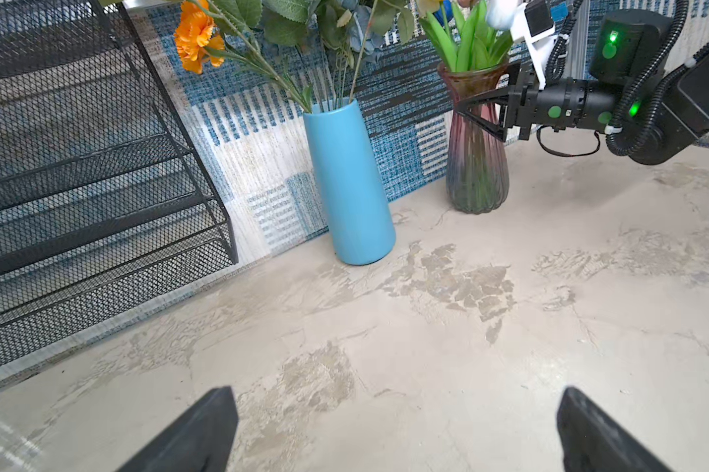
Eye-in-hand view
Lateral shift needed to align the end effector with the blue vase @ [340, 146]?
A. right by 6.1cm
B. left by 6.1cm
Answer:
B
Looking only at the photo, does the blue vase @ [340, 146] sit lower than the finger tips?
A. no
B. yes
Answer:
A
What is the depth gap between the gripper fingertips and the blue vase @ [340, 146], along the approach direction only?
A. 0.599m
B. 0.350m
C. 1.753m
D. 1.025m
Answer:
B
